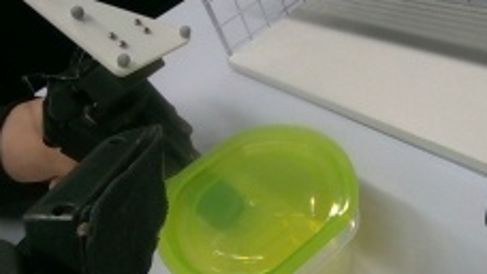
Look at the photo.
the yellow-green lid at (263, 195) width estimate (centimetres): 10.1
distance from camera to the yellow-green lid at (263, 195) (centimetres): 24.7
